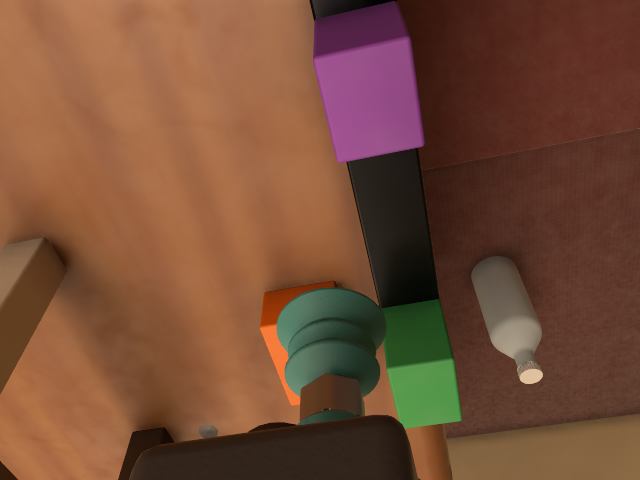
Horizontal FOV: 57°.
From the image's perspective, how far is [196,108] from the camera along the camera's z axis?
32.0cm

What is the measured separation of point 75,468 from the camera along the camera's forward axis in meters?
0.525

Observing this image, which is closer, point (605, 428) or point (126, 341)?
point (126, 341)

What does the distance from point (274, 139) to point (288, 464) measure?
28.2cm

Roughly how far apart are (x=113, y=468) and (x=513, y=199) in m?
0.940

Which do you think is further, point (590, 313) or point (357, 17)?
point (590, 313)

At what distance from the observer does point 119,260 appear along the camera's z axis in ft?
1.257

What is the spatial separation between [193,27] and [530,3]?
836 millimetres

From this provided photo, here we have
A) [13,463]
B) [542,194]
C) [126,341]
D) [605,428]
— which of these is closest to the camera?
[126,341]

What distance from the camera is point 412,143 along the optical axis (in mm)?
259

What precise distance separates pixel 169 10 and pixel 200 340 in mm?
231

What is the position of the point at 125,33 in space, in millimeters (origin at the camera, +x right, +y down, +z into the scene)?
(-98, -104, 296)

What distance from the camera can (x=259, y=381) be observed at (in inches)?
17.87

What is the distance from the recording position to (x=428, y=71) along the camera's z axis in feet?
3.398

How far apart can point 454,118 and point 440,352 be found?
0.815 meters

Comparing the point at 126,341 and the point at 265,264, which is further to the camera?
the point at 126,341

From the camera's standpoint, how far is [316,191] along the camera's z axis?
1.153 feet

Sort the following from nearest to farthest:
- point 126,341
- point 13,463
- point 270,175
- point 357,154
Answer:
1. point 357,154
2. point 270,175
3. point 126,341
4. point 13,463

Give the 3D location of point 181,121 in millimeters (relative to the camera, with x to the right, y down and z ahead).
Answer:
(-76, -65, 325)

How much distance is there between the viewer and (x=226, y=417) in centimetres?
48.1

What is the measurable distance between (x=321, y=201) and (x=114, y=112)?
12.7 centimetres

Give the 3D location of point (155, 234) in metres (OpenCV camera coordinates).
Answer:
(-0.103, -0.003, 0.371)

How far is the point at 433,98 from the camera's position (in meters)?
1.066
